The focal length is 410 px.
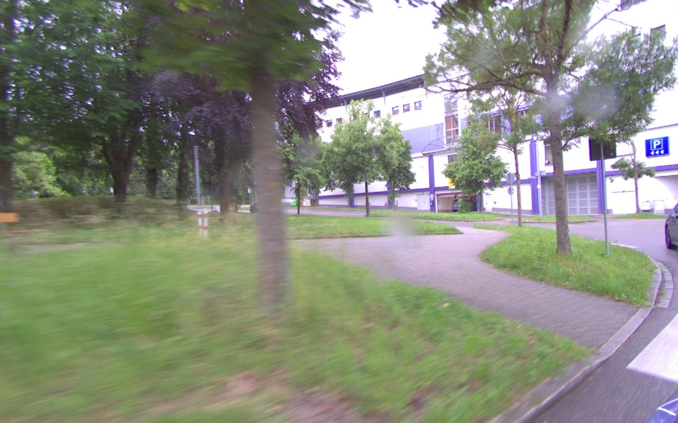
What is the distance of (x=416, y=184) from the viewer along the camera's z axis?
192 feet

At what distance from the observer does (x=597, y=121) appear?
799 cm

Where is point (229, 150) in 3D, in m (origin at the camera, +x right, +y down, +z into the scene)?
(-5.11, -2.76, 19.02)

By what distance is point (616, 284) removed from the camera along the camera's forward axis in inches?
271

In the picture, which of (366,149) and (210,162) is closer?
(210,162)

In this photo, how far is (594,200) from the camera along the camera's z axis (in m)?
43.3

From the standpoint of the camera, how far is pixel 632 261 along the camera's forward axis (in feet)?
28.2

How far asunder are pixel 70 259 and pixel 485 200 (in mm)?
51430

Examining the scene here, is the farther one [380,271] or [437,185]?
[437,185]

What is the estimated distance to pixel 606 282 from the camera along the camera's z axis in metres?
6.99

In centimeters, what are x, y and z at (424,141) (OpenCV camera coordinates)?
(1217, -951, 5715)

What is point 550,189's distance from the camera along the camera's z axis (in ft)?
155

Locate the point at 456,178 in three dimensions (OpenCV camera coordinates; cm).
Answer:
(1335, -357, 4562)

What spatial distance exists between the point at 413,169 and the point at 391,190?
7292 millimetres

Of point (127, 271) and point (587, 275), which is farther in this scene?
point (587, 275)

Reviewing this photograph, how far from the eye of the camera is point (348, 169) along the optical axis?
34.6 meters

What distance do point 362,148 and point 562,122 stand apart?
22.7 meters

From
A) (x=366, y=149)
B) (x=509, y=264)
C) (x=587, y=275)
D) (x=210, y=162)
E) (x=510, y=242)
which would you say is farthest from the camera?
(x=366, y=149)

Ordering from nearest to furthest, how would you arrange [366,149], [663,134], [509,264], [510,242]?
[509,264]
[510,242]
[366,149]
[663,134]

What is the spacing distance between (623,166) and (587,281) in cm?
3377

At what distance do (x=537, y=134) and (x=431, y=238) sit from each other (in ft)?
18.0

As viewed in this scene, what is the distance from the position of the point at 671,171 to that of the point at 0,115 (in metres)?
46.8

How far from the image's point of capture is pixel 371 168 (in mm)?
32197
